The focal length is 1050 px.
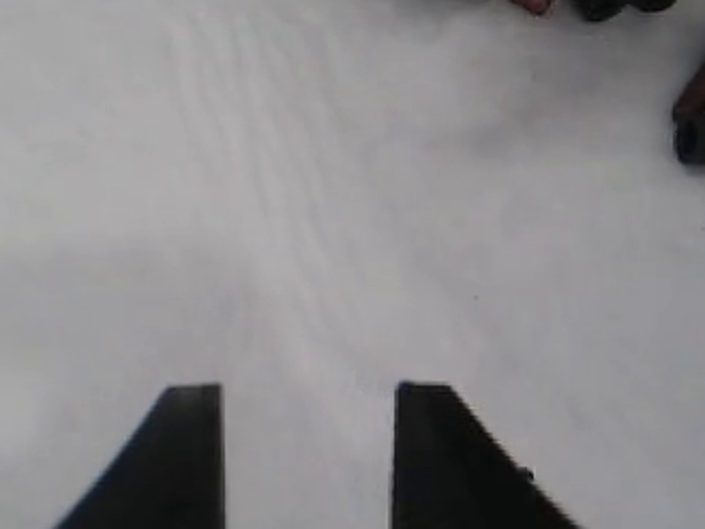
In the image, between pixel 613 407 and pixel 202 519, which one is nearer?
pixel 202 519

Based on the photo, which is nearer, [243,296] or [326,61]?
[243,296]

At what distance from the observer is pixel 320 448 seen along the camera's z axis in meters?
0.29

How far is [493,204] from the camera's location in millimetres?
338

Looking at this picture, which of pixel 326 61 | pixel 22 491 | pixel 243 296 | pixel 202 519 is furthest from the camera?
pixel 326 61

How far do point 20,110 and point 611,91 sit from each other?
199 mm

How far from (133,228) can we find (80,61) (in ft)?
0.21

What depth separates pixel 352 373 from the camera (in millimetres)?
302

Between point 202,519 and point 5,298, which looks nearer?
point 202,519

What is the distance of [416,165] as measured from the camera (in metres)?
0.34

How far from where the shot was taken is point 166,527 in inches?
3.40

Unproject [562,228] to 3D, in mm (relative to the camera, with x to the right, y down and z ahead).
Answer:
(66, -12, 339)

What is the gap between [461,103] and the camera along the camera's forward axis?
1.160 ft

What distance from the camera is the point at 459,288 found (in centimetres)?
32.1

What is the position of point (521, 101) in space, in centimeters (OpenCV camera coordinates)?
(5.7, -5.5, 35.9)

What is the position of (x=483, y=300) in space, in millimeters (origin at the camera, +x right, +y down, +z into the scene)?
(39, 11, 321)

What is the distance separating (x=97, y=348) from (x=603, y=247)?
159 mm

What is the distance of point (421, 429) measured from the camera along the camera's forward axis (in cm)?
10.5

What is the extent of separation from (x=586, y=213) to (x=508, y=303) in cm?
4.4

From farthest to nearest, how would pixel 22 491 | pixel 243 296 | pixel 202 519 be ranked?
1. pixel 243 296
2. pixel 22 491
3. pixel 202 519

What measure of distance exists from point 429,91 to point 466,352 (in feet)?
0.31

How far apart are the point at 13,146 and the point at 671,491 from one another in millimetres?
214

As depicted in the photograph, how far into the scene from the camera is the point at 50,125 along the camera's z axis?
0.32 metres
